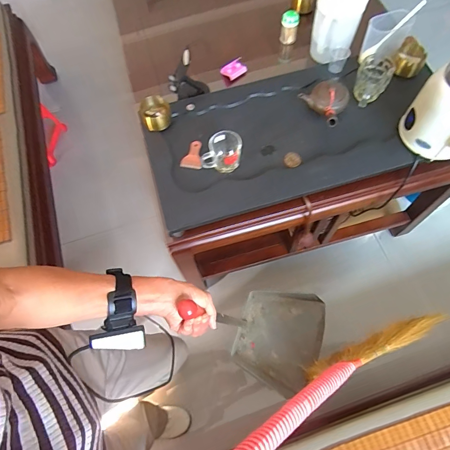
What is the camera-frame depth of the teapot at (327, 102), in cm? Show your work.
Opposite edges: (299, 93), (335, 125)
Real size across the line of sight: about 12.1 cm
Size in the image = sqrt((335 - 299)^2 + (125 - 93)^2) = 48 px
Focal length: about 340 px
Depth = focal length * real size / size in the image = 340 * 12.1 / 48 = 85.7 cm
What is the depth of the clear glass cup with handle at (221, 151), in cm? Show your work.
Opposite edges: (222, 130), (222, 173)
Real size across the line of sight: about 10.2 cm
Size in the image = 173 - 130 = 43 px
Depth = focal length * real size / size in the image = 340 * 10.2 / 43 = 80.7 cm
